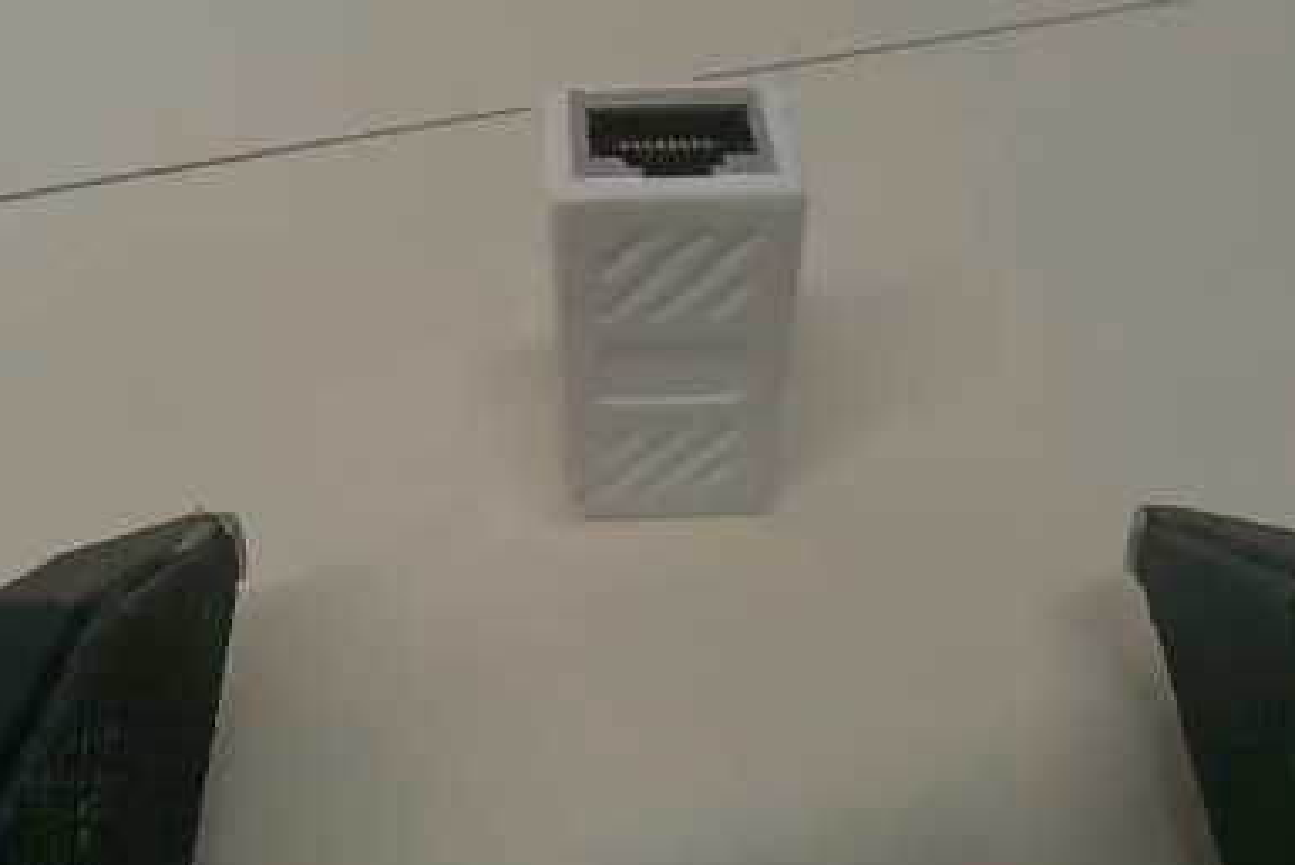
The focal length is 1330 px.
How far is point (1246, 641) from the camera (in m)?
0.08
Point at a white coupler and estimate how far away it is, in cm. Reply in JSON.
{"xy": [674, 307], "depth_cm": 10.5}
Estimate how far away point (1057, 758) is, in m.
0.10
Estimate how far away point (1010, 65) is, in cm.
17.8
